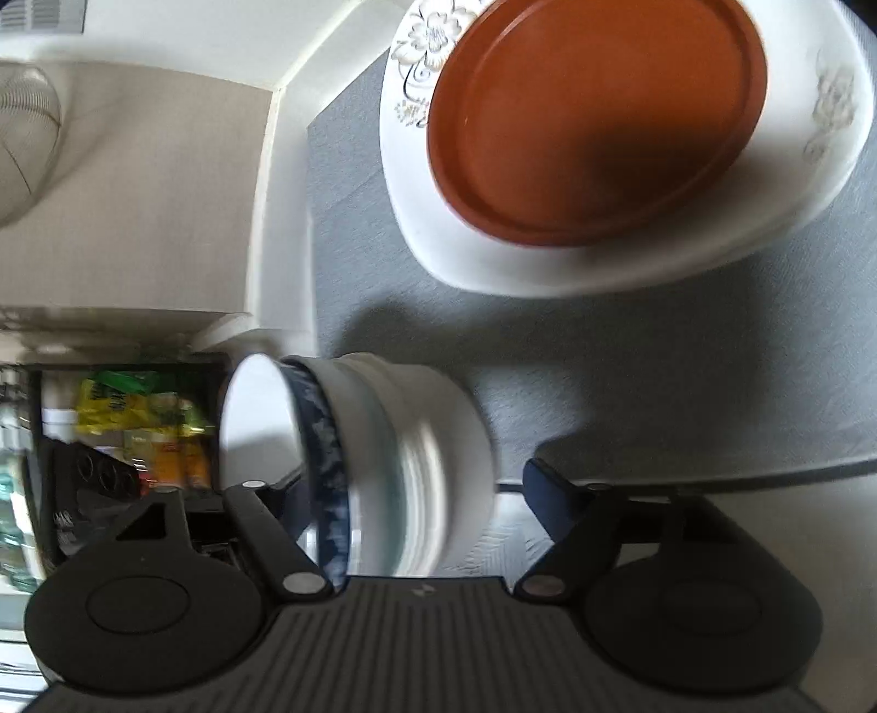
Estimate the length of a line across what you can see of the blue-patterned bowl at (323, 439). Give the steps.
Actual size ≈ 1.2 cm
Edge pixels: (306, 475), (347, 468)
Apparent size = √((347 - 306)² + (475 - 468)²) = 42 px
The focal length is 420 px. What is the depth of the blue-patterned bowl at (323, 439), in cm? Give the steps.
Distance from the camera = focal length × actual size / apparent size = 420 × 1.2 / 42 = 12.0 cm
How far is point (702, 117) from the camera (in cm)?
9.5
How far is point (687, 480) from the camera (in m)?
0.12
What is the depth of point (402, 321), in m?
0.23
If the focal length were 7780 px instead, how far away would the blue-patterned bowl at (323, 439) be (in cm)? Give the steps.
Distance from the camera = focal length × actual size / apparent size = 7780 × 1.2 / 42 = 222.3 cm
